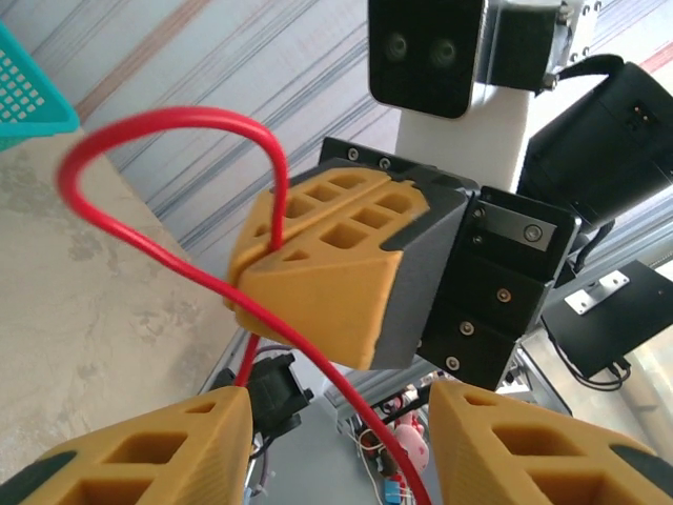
> Along the viewing direction, how far away is the spot at pixel (39,400)?
A: 76.0 centimeters
B: 37.6 centimeters
B: 37.6 centimeters
> Find the distance between the spot at pixel (464,458) and the spot at pixel (289,482).
A: 91.9 centimeters
B: 63.5 centimeters
B: 63.5 centimeters
> With the spot at pixel (464,458) as zero, what's the depth of the spot at pixel (289,482)?
A: 54.5 centimeters
B: 111.2 centimeters
A: 54.5 centimeters
